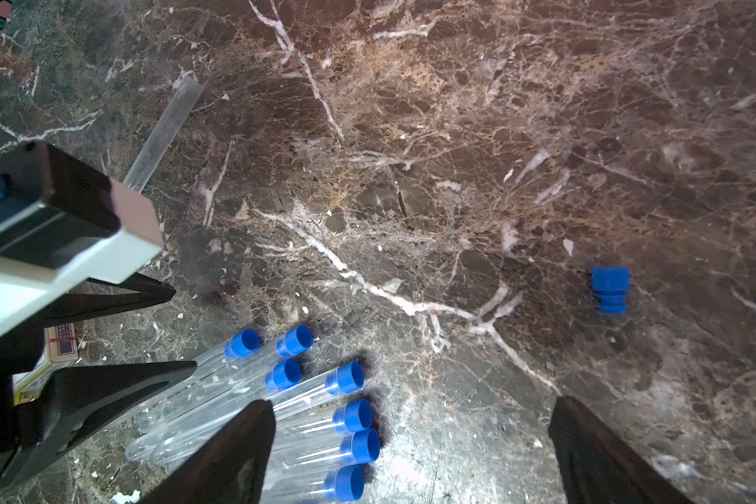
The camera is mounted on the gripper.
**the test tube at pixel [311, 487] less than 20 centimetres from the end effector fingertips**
yes

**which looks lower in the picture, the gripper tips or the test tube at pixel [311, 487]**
the test tube at pixel [311, 487]

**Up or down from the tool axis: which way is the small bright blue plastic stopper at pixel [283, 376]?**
down

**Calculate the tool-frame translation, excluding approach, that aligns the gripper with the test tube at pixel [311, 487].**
left by 6.1 centimetres and down by 12.6 centimetres

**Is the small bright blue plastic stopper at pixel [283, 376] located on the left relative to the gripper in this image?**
yes

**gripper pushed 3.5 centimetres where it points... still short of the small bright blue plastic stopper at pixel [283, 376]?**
yes

